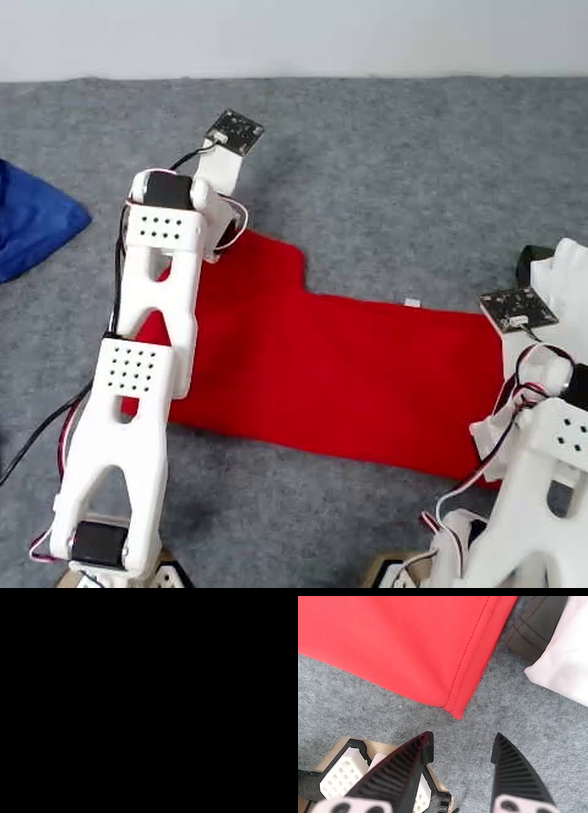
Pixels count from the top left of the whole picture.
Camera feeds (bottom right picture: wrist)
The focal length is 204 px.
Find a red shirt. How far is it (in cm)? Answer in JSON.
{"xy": [411, 646], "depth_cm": 15.1}
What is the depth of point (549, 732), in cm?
18.6
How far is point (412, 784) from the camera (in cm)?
9.7
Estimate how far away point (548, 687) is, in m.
0.146
